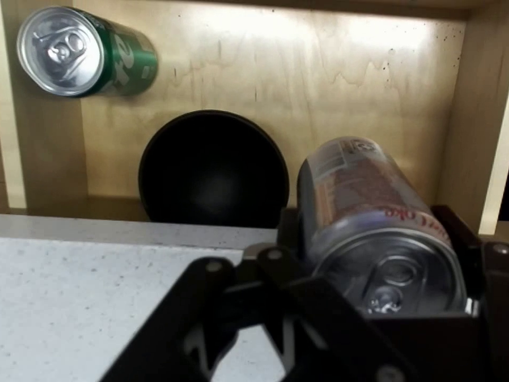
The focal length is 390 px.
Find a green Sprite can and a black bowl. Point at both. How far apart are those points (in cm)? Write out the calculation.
Green Sprite can: at (125, 58), depth ≈ 27.1 cm
Black bowl: at (213, 169), depth ≈ 34.2 cm
Difference in the image plane ≈ 8.7 cm
Depth difference = 34.2 − 27.1 = 7.1 cm
Total distance = √(difference in the image plane² + depth difference²) = √(8.7² + 7.1²) = 11.2 cm
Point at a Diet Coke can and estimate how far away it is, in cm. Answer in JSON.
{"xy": [369, 206], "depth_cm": 13.4}
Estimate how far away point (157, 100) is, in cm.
35.1
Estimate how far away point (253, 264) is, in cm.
12.5
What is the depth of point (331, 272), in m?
0.130
